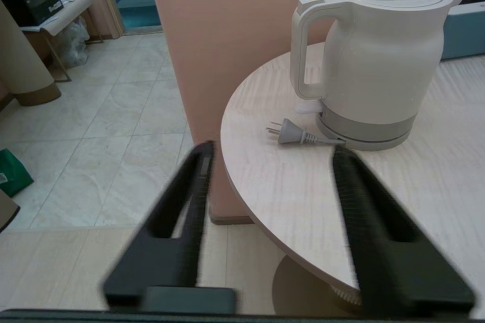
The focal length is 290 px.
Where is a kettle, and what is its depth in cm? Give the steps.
Position in the image: (373, 76)
Endpoints: (290, 53), (428, 85)
Apparent size = √((428 - 290)² + (85 - 53)²) = 142 px
Physical size ≈ 17.7 cm
Distance from the camera = focal length · physical size / apparent size = 290 · 17.7 / 142 = 36.1 cm
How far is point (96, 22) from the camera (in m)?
2.495
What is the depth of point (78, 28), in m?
2.226
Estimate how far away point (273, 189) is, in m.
0.377
